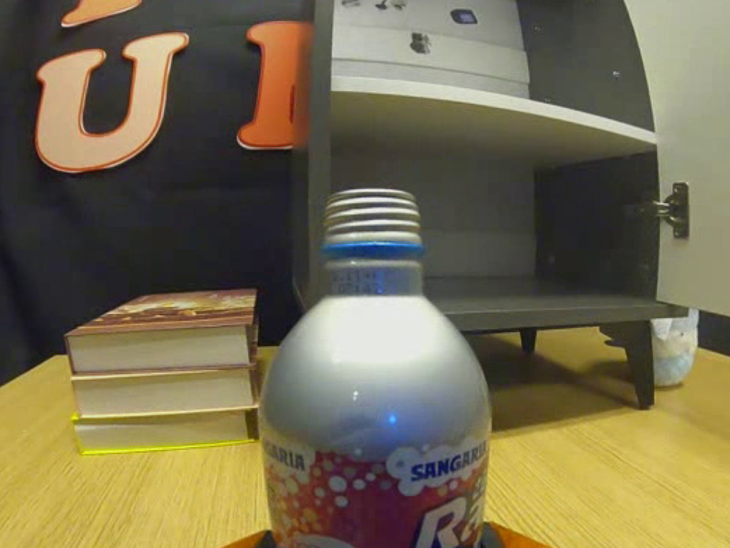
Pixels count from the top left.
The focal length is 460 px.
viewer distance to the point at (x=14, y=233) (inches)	26
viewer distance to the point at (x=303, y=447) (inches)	3
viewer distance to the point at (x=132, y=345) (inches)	14
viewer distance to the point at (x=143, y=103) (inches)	28
